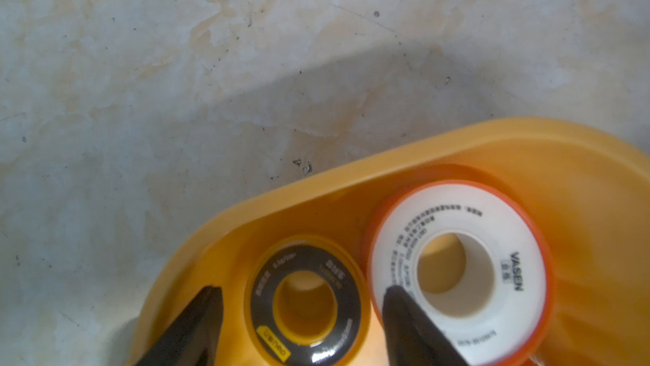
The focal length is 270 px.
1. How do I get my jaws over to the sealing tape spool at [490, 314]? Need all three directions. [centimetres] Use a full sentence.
The end effector reaches the sealing tape spool at [490, 314] with its fingertips after moving 7.0 cm to the right, 1.2 cm down and 0.2 cm forward.
